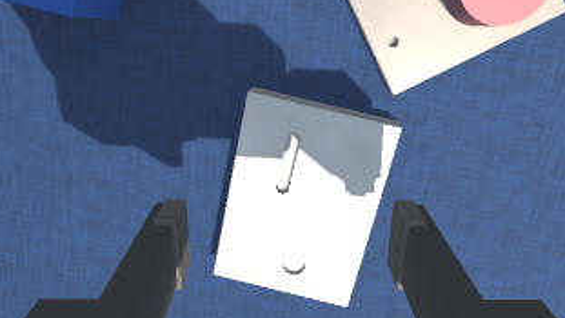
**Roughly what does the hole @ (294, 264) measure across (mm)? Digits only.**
10

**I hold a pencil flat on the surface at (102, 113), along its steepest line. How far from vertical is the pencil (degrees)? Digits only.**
90

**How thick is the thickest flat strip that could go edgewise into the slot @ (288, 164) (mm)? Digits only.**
6

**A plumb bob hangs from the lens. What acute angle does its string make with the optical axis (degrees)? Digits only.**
17

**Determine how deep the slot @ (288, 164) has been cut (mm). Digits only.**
4

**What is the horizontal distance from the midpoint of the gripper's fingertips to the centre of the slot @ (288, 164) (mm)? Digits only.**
12

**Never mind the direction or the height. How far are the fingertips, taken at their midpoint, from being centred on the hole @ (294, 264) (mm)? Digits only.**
36

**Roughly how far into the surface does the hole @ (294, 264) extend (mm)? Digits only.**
3

